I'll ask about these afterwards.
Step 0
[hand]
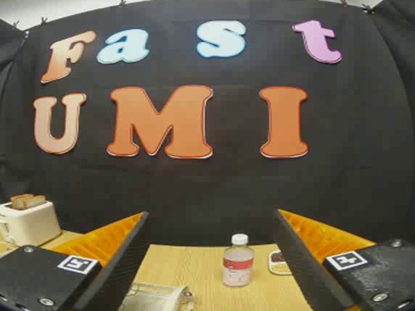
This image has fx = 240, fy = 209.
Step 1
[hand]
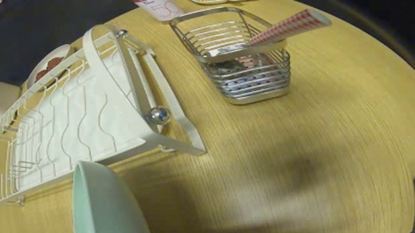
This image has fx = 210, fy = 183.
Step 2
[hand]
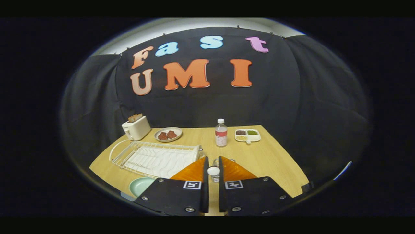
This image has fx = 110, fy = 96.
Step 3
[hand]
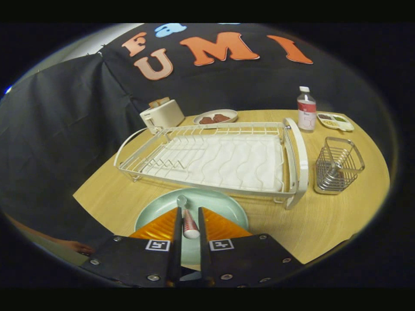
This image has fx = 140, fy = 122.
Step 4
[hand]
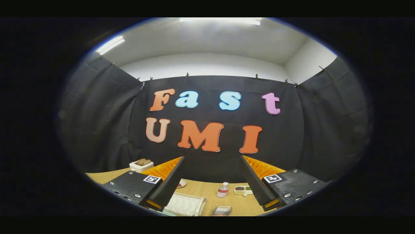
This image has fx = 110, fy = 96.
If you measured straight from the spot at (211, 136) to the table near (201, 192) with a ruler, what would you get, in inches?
20.9 inches.
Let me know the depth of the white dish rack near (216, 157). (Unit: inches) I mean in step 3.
15.5 inches.
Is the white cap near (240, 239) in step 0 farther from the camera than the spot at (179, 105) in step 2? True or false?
False.
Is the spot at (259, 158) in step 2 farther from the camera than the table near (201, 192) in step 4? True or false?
False.
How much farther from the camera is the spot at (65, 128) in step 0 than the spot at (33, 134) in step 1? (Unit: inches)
18.9 inches.
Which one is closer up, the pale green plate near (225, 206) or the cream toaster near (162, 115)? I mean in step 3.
The pale green plate.
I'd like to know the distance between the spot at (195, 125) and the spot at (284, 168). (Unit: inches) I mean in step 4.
38.9 inches.
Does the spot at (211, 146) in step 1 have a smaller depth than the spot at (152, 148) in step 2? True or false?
True.
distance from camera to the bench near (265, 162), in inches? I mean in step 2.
15.9 inches.
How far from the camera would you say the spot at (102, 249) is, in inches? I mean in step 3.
1.8 inches.
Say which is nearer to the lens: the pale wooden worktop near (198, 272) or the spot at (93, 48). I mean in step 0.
The pale wooden worktop near (198, 272).
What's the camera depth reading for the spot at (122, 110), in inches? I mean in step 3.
37.0 inches.
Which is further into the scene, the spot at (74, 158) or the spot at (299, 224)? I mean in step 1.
The spot at (74, 158).
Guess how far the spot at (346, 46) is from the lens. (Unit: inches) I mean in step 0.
30.8 inches.
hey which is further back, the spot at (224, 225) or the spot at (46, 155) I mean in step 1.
The spot at (46, 155).
